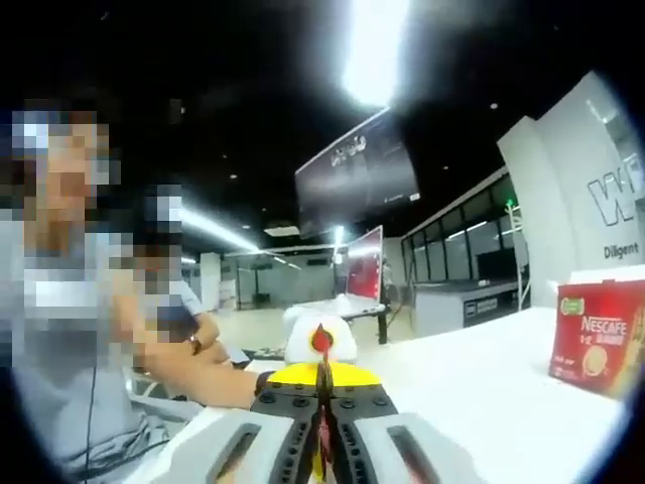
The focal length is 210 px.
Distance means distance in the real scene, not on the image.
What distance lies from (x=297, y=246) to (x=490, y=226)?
4151 mm

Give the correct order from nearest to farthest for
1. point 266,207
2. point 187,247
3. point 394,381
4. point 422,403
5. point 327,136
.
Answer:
point 422,403
point 394,381
point 327,136
point 266,207
point 187,247

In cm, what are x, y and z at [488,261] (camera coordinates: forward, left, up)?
(276.2, -272.1, -0.7)

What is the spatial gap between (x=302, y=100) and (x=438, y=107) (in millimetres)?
1360

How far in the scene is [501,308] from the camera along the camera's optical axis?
1664mm

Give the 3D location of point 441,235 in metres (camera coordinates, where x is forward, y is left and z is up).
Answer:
(4.395, -2.742, 0.600)

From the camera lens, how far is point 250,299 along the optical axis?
4805 millimetres

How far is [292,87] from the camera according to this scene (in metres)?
1.390

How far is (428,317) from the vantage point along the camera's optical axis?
230.9 centimetres

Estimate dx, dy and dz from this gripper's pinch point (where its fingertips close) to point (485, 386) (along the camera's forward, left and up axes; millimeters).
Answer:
(116, -272, -166)

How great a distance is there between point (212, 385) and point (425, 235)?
17.486 feet

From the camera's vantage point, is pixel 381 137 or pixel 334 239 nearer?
pixel 381 137

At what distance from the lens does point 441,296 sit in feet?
6.732

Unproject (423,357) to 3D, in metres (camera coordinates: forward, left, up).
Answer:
(0.458, -0.253, -0.244)

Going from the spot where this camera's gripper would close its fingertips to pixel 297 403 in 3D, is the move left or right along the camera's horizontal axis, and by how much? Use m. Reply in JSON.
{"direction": "left", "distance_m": 0.021}

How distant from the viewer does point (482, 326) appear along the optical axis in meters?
0.585

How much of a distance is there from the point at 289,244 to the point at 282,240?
20.0 cm

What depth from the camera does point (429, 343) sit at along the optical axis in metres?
0.557

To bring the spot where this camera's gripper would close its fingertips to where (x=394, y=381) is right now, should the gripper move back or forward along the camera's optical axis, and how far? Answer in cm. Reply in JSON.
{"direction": "forward", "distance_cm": 23.4}

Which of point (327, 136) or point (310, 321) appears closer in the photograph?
point (310, 321)

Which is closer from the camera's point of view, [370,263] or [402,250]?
[370,263]

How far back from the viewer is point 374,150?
60.0cm

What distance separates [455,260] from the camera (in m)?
3.984

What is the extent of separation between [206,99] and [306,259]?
13.203 ft

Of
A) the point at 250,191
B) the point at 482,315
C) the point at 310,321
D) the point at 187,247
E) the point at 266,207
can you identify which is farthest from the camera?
the point at 187,247

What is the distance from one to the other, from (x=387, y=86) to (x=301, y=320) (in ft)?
6.634

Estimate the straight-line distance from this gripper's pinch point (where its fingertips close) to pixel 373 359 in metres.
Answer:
0.446
